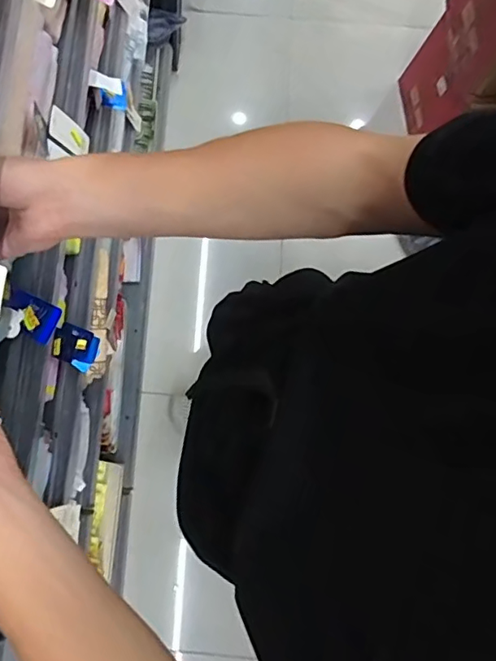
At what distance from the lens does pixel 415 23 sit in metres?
1.636

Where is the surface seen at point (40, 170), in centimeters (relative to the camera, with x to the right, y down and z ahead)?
(-15.1, -11.7, 35.9)

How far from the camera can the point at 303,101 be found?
1.849 meters

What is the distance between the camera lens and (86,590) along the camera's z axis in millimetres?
348

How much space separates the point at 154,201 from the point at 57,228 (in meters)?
0.075

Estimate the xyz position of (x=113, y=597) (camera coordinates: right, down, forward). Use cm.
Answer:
(-9.1, 17.3, 36.5)

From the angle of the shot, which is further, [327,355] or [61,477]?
[61,477]

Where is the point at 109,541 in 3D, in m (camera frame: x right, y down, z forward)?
(-0.315, 0.457, 1.211)

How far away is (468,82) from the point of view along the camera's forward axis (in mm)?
1249

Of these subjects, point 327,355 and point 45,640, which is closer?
point 45,640

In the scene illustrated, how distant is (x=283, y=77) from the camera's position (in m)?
1.778

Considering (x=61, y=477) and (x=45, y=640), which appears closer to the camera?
(x=45, y=640)

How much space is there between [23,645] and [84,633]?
0.037 metres

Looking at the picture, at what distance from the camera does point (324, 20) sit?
5.350 feet

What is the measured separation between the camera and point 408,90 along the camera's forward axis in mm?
1555

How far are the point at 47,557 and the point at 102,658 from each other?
6.5 centimetres

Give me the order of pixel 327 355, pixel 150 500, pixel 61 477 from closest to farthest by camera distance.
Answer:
pixel 327 355 < pixel 61 477 < pixel 150 500

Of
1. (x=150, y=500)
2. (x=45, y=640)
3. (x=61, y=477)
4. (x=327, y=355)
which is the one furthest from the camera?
(x=150, y=500)

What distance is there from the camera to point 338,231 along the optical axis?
0.423 m

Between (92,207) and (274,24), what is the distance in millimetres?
1557

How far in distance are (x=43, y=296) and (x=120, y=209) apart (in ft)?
0.770

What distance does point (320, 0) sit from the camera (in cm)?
161.6

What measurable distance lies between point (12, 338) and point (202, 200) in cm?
24.8
